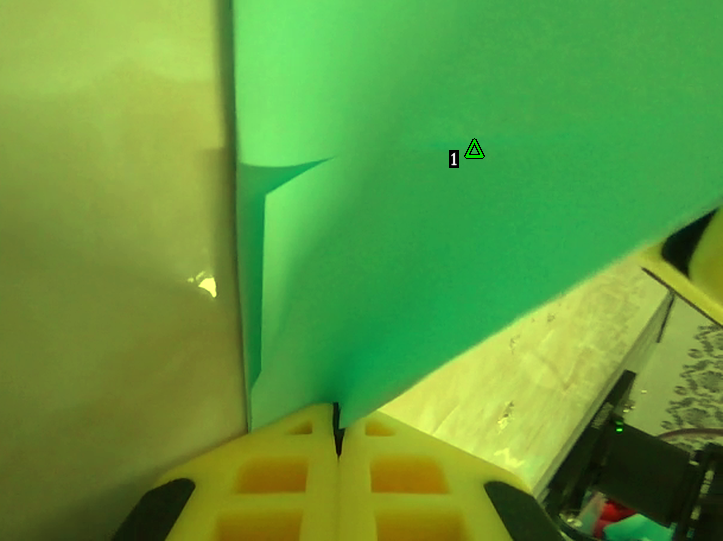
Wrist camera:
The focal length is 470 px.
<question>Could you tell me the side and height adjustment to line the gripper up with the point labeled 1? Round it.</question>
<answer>Just 2 cm right and 6 cm up.</answer>
